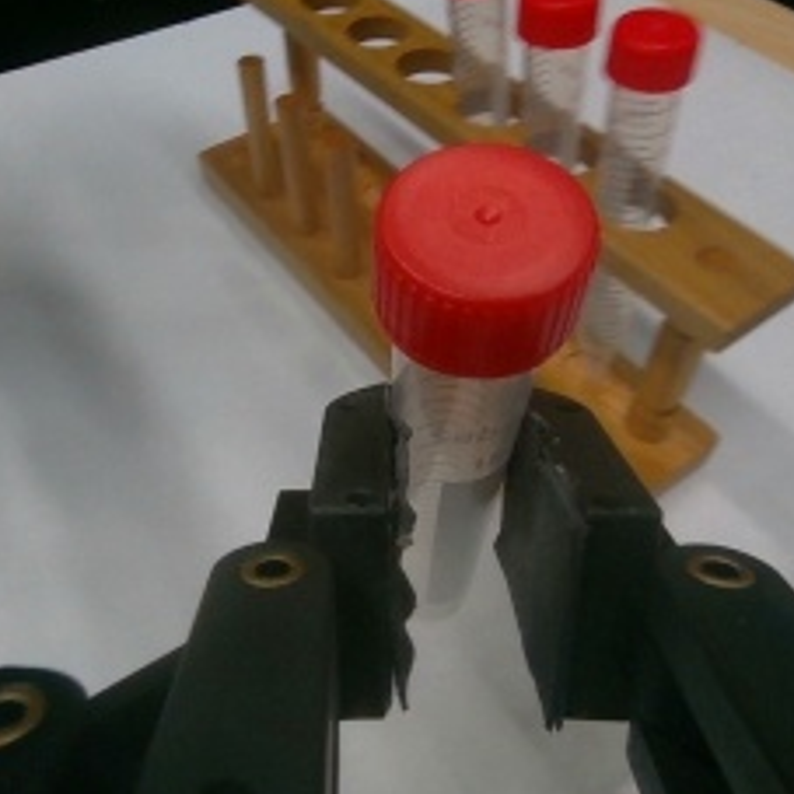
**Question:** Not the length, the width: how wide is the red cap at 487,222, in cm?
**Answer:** approximately 1.8 centimeters

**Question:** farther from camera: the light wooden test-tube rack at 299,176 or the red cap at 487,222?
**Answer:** the light wooden test-tube rack

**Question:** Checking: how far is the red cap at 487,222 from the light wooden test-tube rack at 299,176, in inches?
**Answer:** approximately 9.2 inches

